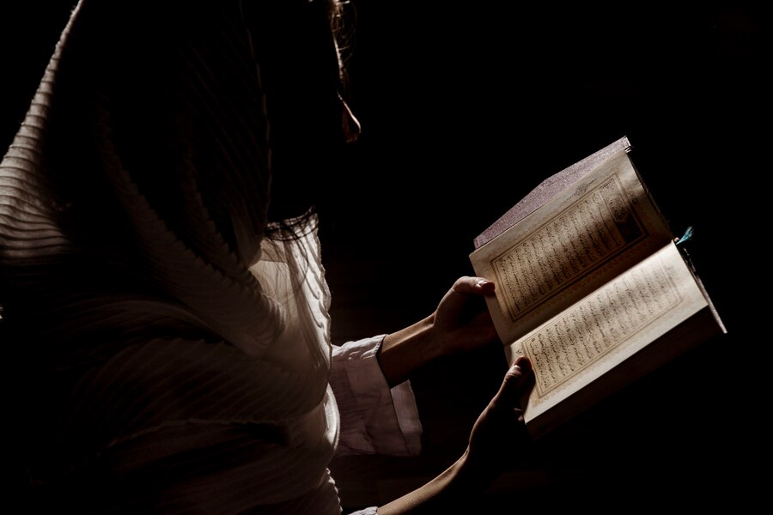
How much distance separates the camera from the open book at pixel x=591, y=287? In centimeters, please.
I'd say 89.6 cm.
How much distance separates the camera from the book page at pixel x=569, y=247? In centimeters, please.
I'd say 92.9 cm.
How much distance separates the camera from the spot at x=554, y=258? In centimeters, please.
I'd say 93.6 cm.
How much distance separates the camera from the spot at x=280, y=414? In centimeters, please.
I'd say 85.8 cm.
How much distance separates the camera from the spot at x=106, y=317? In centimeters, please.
I'd say 75.7 cm.
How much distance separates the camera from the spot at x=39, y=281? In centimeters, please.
I'd say 73.5 cm.
